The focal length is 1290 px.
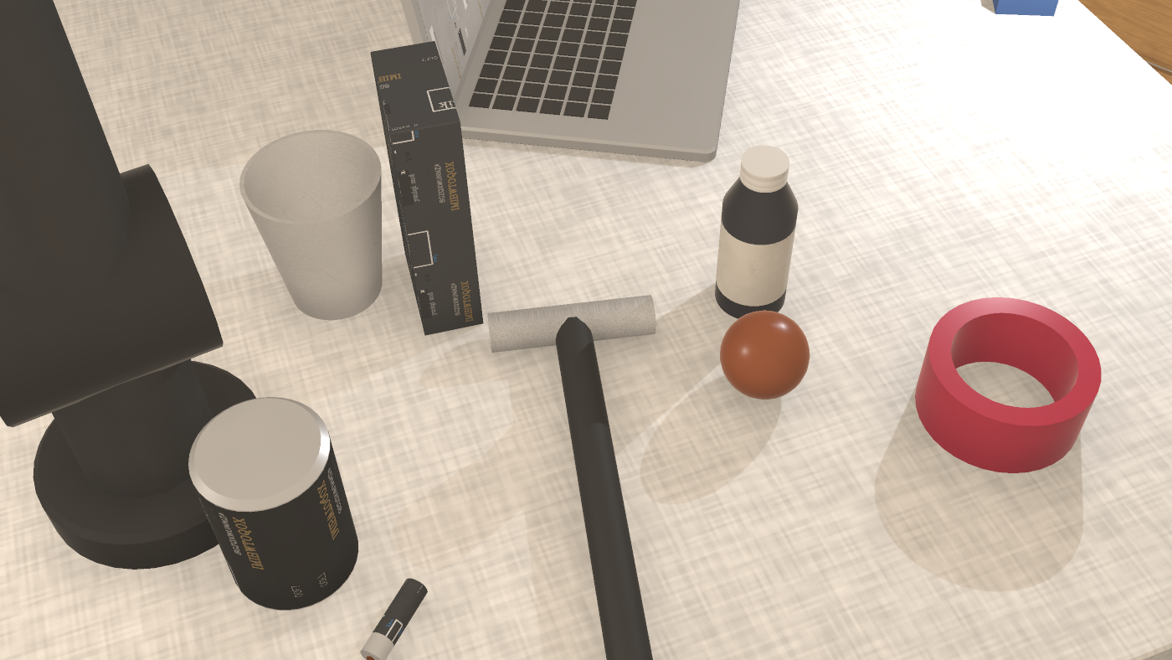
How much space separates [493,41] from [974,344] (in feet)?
1.560

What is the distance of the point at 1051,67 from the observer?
1.055m

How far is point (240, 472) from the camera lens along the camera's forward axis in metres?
0.665

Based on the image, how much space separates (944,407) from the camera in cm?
78.2

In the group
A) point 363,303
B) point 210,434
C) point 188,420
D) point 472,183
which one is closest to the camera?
point 210,434

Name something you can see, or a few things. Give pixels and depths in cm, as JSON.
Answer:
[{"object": "battery", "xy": [394, 621], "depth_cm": 71.4}, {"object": "can", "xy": [275, 502], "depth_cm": 65.6}]

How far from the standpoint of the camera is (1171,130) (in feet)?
3.282

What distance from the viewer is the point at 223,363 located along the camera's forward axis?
85.9 centimetres

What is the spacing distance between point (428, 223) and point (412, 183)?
0.035 metres

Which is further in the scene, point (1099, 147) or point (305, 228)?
point (1099, 147)

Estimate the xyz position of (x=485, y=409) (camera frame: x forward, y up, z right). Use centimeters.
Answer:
(82.9, -5.2, -6.5)

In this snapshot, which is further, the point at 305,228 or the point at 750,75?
the point at 750,75

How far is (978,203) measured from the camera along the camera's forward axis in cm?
94.9

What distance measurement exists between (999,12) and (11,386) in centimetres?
84.9

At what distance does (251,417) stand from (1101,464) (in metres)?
0.509

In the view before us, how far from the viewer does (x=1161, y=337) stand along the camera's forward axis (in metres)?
0.861

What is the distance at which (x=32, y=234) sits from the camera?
0.593 meters

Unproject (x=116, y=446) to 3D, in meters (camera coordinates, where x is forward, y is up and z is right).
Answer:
(0.708, -0.064, -0.259)
